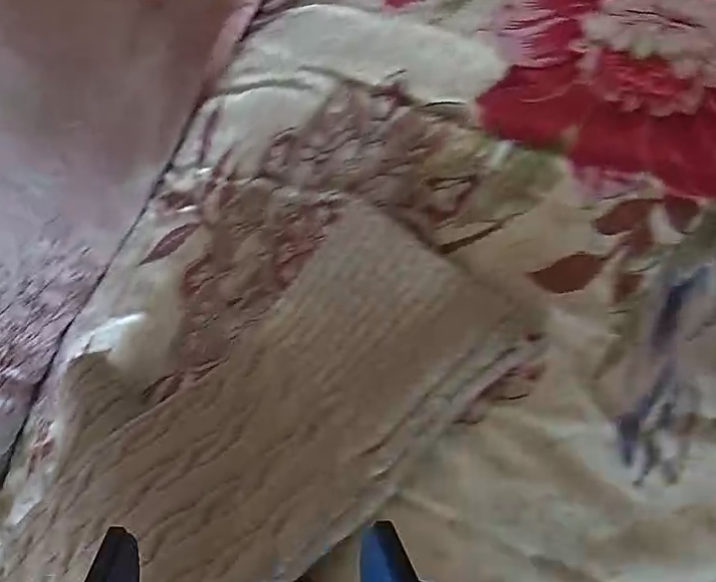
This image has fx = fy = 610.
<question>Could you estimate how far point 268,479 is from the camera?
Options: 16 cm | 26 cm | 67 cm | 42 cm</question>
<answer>16 cm</answer>
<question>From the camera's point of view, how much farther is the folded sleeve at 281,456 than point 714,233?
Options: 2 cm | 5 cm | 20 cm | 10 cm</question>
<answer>5 cm</answer>
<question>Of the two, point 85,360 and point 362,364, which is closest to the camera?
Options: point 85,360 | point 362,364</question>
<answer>point 362,364</answer>
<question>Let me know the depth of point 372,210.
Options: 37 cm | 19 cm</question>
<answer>19 cm</answer>
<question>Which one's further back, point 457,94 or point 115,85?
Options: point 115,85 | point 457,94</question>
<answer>point 115,85</answer>
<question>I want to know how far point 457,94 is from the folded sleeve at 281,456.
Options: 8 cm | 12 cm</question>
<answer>12 cm</answer>
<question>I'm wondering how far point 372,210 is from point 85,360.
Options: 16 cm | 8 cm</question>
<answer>16 cm</answer>
